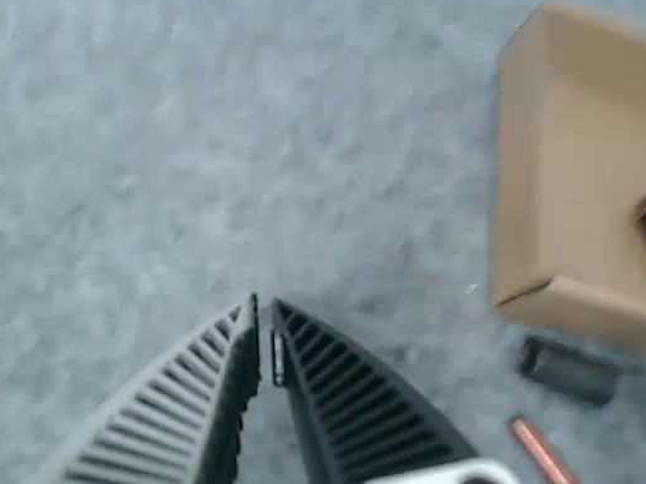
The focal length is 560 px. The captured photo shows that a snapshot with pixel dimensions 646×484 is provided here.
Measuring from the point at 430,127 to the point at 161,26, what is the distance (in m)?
0.134

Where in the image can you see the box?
(536,195)

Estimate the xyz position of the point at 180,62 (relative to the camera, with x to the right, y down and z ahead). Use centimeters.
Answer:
(-6.4, -8.0, 25.2)

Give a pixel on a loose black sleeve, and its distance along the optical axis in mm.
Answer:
(568, 371), 211 mm

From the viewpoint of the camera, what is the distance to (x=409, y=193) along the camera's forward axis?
250 mm

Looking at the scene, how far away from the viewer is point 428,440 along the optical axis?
0.291ft

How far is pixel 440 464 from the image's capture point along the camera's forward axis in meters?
0.082

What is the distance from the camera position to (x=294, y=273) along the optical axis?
217mm

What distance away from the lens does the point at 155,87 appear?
24.2cm

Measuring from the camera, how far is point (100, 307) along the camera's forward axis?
19.3 cm

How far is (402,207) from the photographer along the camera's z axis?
245 mm

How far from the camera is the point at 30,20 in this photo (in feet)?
0.795

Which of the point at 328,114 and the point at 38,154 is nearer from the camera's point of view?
the point at 38,154

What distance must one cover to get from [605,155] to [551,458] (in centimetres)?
16.2

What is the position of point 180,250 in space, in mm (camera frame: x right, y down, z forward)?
(-53, 3, 209)

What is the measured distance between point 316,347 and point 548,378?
137mm

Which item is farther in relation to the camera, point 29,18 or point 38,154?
point 29,18

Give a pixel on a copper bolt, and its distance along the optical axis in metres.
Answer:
(555,470), 0.200 metres

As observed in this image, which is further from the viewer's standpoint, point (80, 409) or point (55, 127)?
point (55, 127)
